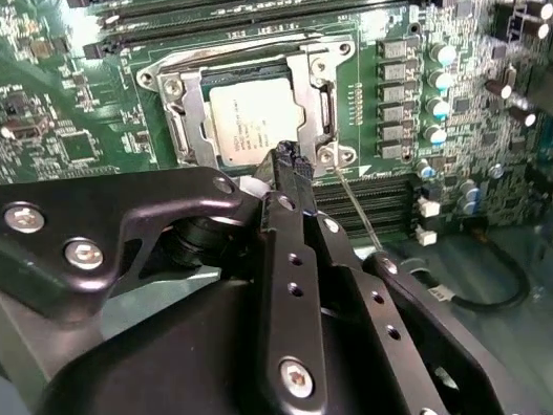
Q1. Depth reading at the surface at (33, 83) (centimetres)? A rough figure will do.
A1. Depth: 19 cm.

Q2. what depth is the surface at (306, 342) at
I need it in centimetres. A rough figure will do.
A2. It's 7 cm away.

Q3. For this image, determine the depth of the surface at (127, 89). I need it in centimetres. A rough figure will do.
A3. Estimated at 20 cm.

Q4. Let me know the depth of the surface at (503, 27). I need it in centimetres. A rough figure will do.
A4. Depth: 19 cm.

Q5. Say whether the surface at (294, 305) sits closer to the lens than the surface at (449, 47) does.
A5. yes

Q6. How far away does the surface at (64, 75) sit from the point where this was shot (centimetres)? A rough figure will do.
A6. 19 cm from the camera.

